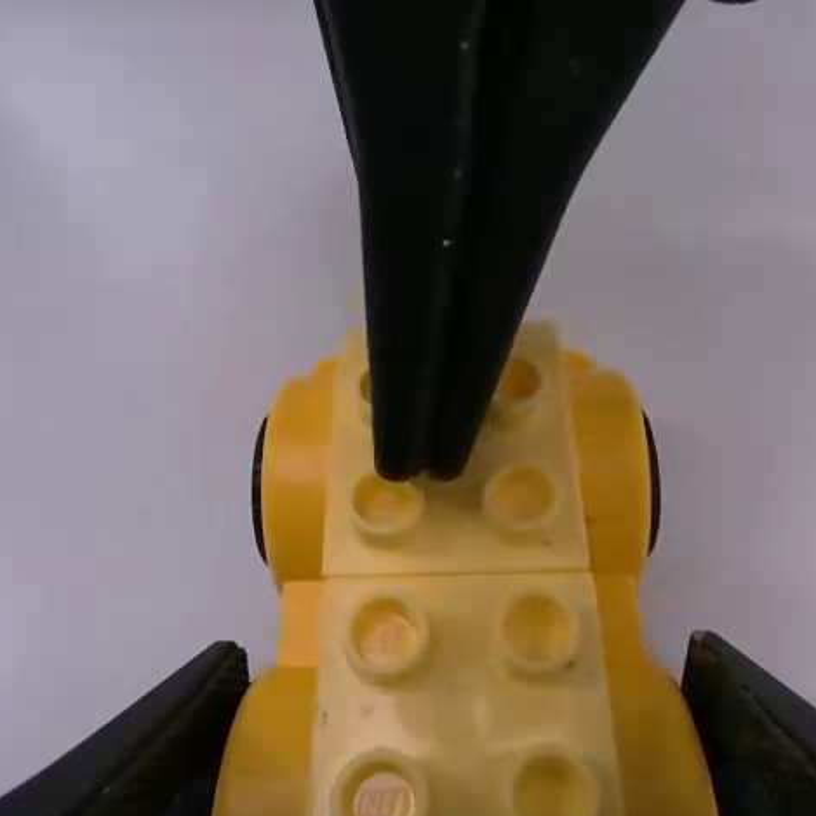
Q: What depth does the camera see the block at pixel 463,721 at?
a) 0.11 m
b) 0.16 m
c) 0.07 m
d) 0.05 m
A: c)
